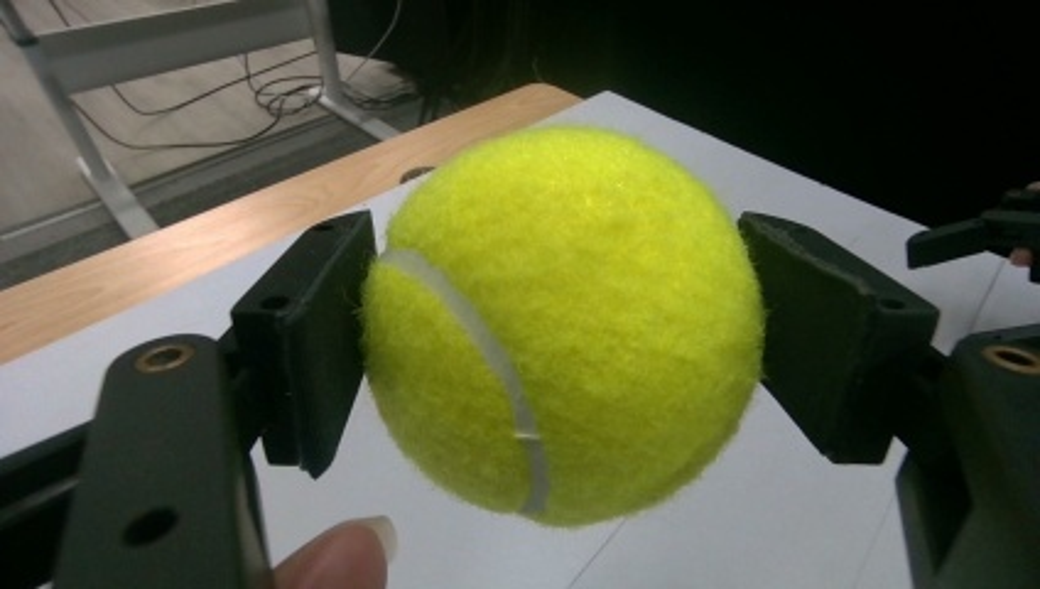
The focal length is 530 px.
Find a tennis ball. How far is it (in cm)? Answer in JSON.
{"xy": [560, 305], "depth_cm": 7.6}
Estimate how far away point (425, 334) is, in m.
0.083
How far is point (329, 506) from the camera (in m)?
0.249
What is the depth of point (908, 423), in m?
0.077
